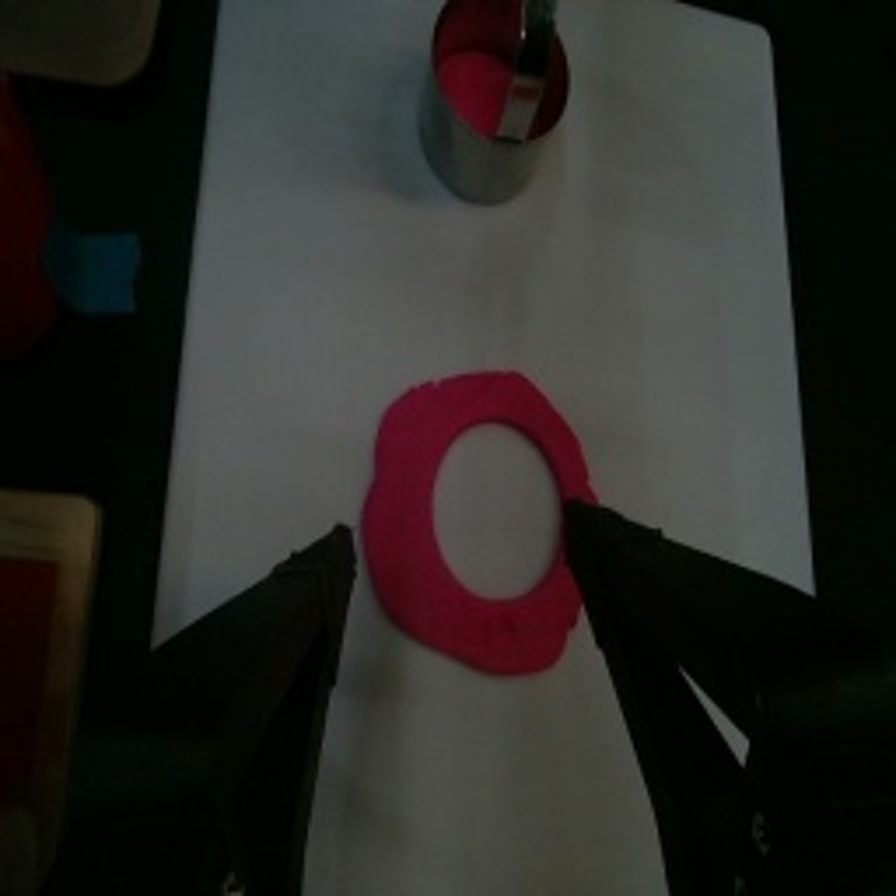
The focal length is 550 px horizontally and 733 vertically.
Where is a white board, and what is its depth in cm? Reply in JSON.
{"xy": [351, 211], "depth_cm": 25.2}
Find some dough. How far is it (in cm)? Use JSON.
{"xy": [477, 624], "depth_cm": 23.1}
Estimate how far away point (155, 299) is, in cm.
22.7
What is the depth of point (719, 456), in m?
0.27
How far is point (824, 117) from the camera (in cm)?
32.9
